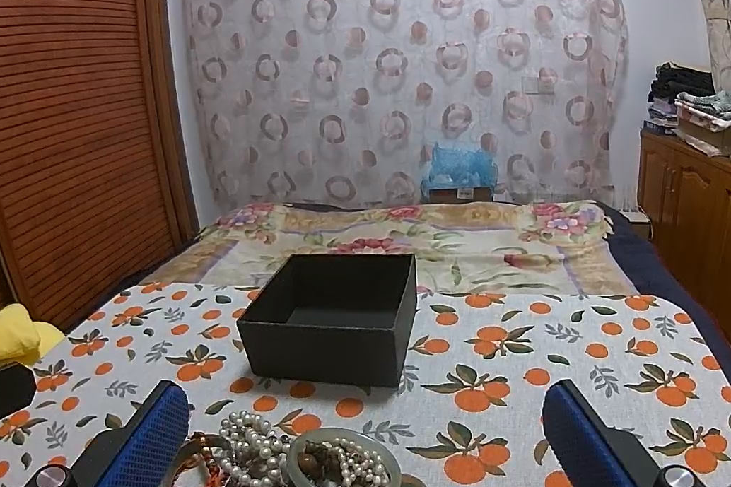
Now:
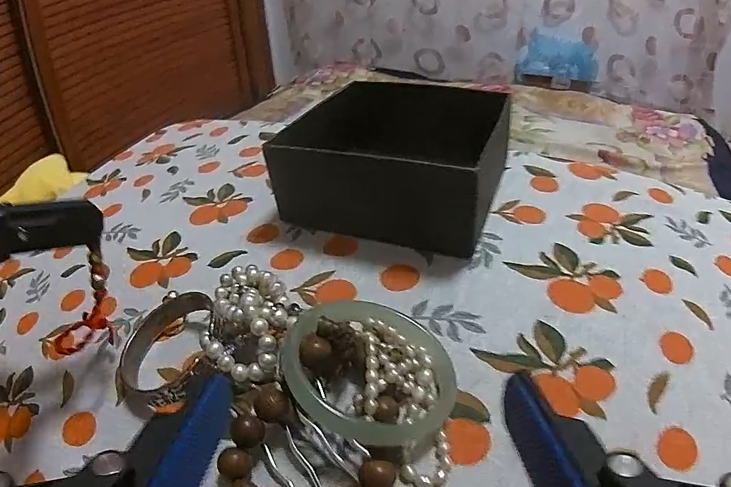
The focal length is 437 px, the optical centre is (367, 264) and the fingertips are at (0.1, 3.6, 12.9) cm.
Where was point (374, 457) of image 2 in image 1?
out of view
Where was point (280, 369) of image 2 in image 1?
[285, 477]
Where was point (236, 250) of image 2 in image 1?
[224, 399]
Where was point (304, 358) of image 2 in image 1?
[301, 468]
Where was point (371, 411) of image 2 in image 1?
out of view
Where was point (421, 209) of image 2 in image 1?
[358, 360]
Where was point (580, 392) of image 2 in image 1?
[484, 462]
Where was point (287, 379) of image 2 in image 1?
[293, 481]
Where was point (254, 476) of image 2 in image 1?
out of view
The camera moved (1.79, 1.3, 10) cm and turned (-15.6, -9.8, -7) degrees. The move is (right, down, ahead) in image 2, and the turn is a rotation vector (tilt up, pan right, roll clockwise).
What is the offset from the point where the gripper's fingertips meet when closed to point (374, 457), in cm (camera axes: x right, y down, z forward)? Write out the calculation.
Match in image 1: out of view, so can't triangulate
Depth ≈ 14.9 cm
Right of the camera ≈ 0.3 cm
Down from the camera ≈ 7.1 cm
Offset = (right, down, depth) - fingertips = (0.3, 7.1, 14.9) - (0.1, 3.6, 12.9) = (0.2, 3.5, 2.0) cm
Between the fingers? no
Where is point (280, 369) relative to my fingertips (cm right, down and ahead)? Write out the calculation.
Match in image 1: (285, 477)
Lens distortion: too large to triangulate
Depth ≈ 17.6 cm
Right of the camera ≈ -3.6 cm
Down from the camera ≈ 4.4 cm
Offset = (right, down, depth) - fingertips = (-3.6, 4.4, 17.6) - (0.1, 3.6, 12.9) = (-3.7, 0.8, 4.7) cm
Between the fingers? no
